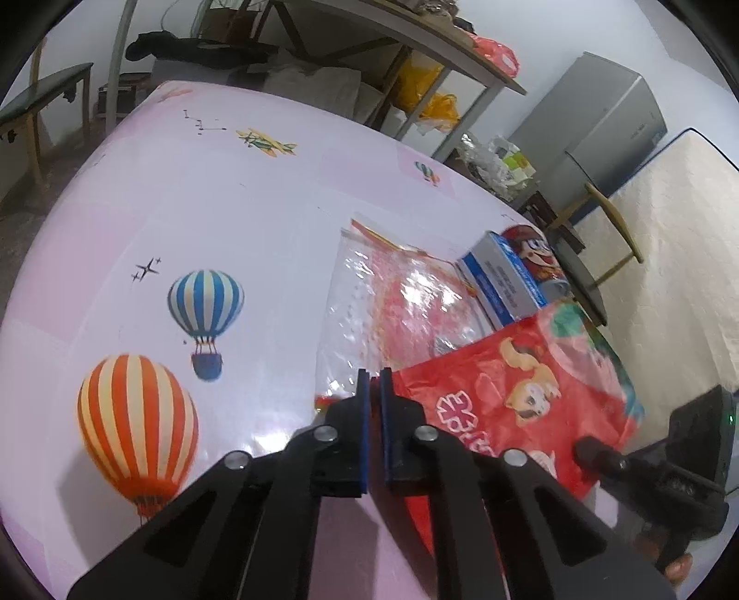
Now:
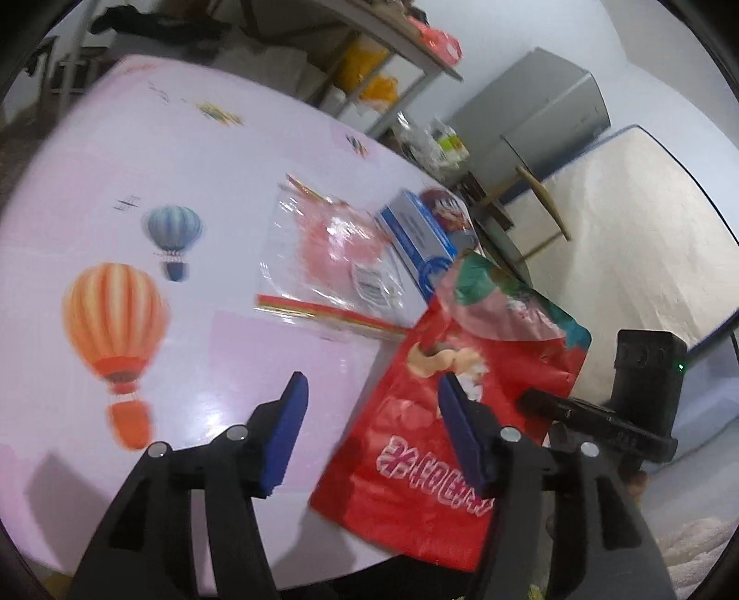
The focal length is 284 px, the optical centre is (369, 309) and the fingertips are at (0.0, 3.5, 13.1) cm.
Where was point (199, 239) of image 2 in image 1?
[239, 318]
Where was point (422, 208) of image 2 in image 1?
[511, 254]
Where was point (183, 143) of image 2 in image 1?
[221, 184]
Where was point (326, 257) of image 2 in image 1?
[402, 331]
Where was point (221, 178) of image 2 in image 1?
[269, 228]
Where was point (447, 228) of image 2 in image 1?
[537, 277]
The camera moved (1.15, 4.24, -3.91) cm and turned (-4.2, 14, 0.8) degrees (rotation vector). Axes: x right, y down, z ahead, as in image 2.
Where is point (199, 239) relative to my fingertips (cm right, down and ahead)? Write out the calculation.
Same point in image 1: (239, 318)
Lens distortion: too large to triangulate
Depth by eye ~ 15.6 cm
Right of the camera ~ -11.0 cm
Down from the camera ~ -4.5 cm
Offset = (right, down, depth) - fingertips = (-11.0, -4.5, 15.6) - (0.0, 3.5, 13.1) = (-11.0, -8.0, 2.5) cm
If I closed now, would that point be between the fingertips? no
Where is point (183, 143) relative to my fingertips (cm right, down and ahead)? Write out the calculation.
Same point in image 1: (221, 184)
Lens distortion: too large to triangulate
Depth by eye ~ 18.0 cm
Right of the camera ~ -16.7 cm
Down from the camera ~ -14.8 cm
Offset = (right, down, depth) - fingertips = (-16.7, -14.8, 18.0) - (0.0, 3.5, 13.1) = (-16.7, -18.3, 4.9) cm
If I closed now, would that point be between the fingertips? no
